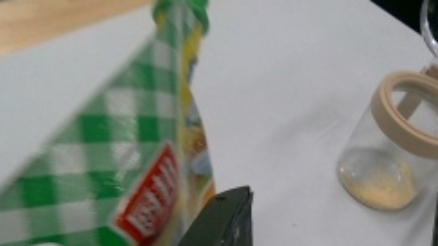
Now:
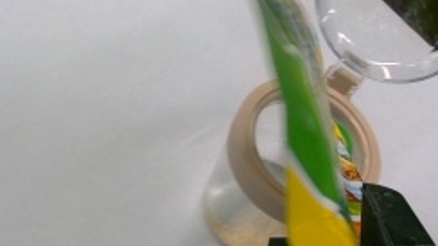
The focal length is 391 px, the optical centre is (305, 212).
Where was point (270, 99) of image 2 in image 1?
[395, 83]
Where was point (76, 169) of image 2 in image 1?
[255, 151]
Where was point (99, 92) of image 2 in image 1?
[260, 106]
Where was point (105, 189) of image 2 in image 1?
[274, 163]
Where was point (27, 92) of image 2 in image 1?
[219, 107]
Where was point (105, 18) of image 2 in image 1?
[254, 63]
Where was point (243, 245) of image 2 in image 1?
[370, 198]
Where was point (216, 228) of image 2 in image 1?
[350, 187]
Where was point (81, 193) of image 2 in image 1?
[261, 165]
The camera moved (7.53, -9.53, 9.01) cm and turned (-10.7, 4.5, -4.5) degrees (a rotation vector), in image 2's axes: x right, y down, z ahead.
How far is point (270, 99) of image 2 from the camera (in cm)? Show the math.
Same point in image 1: (395, 83)
Lens distortion: small
Without the rotation = (395, 83) rotated by (10.7, -4.5, 4.5) degrees = (383, 6)
Disparity in x = 383 − 270 = 113 px
Pixels from centre = 383 − 305 = 78 px
Depth = (focal length × move right − pixels from centre × move ahead) / disparity = (391 × 7.53 − 78 × 9.01) / 113 = (2944.23 − 702.78) / 113 = 2241.45 / 113 = 19.8 cm
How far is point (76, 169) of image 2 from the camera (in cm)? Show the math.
Same point in image 1: (255, 151)
Lens distortion: small
Without the rotation = (255, 151) rotated by (10.7, -4.5, 4.5) degrees = (228, 66)
Disparity in x = 228 − 76 = 152 px
Pixels from centre = 228 − 305 = -77 px
Depth = (focal length × move right − pixels from centre × move ahead) / disparity = (391 × 7.53 − (-77) × 9.01) / 152 = (2944.23 − (-693.77)) / 152 = 3638 / 152 = 23.9 cm
